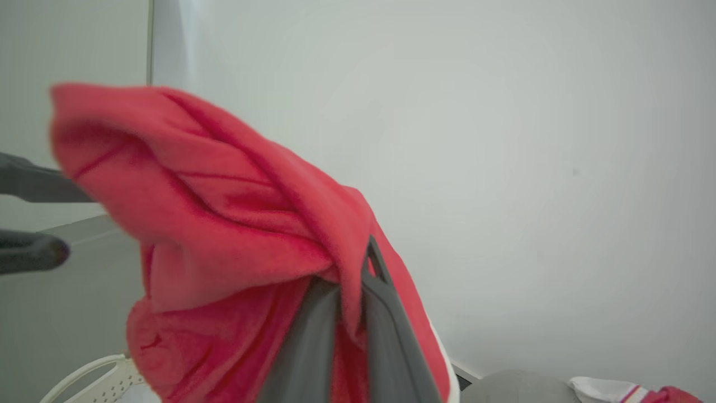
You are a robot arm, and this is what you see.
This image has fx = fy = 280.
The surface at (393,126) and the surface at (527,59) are 273 mm apart.
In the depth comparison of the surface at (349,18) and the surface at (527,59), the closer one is the surface at (527,59).
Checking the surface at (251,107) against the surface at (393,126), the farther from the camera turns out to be the surface at (251,107).
